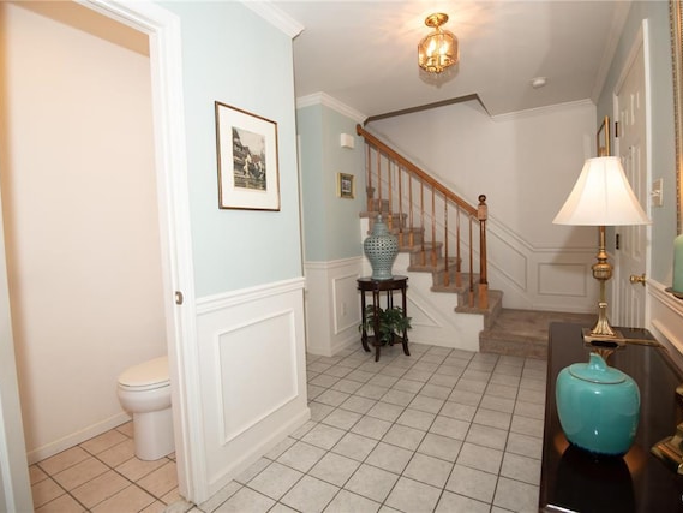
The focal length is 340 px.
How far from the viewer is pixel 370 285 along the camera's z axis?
10.6 feet

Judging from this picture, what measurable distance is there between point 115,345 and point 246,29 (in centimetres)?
208

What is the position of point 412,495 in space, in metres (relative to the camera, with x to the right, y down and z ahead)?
(0.32, 1.07, 1.54)

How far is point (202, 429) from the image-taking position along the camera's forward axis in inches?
61.8

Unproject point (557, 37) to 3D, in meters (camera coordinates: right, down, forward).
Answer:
(1.52, -1.54, 2.41)

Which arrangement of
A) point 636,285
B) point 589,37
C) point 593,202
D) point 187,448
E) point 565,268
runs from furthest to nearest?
point 565,268
point 589,37
point 636,285
point 187,448
point 593,202

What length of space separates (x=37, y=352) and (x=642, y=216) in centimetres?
284

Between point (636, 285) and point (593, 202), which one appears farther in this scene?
point (636, 285)

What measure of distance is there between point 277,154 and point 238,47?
57 centimetres

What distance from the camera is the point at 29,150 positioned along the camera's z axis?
73.6 inches

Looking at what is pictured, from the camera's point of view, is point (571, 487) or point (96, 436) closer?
point (571, 487)

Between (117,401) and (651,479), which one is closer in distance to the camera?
(651,479)

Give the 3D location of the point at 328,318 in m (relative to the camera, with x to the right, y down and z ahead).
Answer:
(-0.13, 0.61, 3.36)

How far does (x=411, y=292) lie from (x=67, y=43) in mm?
3327

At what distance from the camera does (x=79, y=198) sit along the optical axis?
2.06m

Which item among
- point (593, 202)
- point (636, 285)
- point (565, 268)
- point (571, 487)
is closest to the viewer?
point (571, 487)

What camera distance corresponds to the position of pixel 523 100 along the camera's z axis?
3637 mm

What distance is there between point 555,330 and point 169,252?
5.93 ft

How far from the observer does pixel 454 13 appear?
209 cm

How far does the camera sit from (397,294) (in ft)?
12.1

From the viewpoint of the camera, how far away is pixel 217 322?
5.43 feet

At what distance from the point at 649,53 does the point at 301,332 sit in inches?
91.2

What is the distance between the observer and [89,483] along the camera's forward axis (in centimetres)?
169
